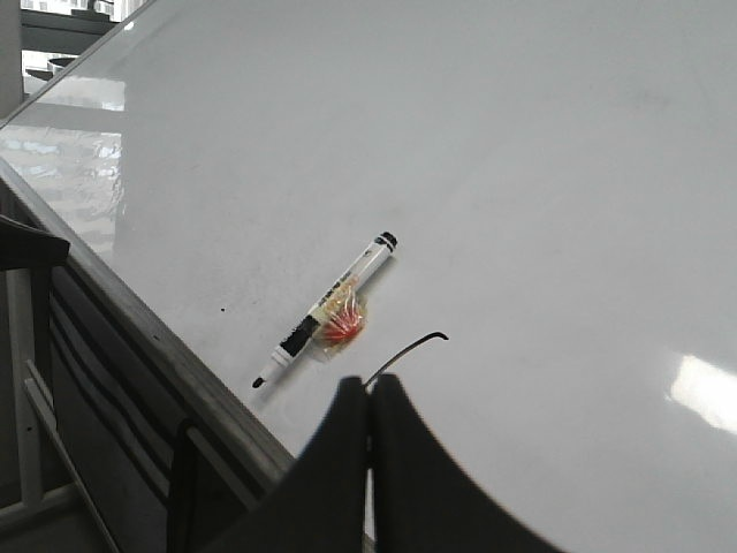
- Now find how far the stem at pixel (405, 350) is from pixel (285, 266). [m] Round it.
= 0.14
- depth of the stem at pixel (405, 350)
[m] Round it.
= 0.37
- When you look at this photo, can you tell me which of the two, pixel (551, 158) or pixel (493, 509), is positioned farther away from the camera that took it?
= pixel (551, 158)
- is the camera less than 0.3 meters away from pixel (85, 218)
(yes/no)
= no
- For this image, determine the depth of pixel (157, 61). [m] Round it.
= 0.74
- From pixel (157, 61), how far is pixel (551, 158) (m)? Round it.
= 0.56
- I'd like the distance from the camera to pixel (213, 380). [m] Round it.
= 0.41
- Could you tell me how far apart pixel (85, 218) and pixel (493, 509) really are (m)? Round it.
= 0.62
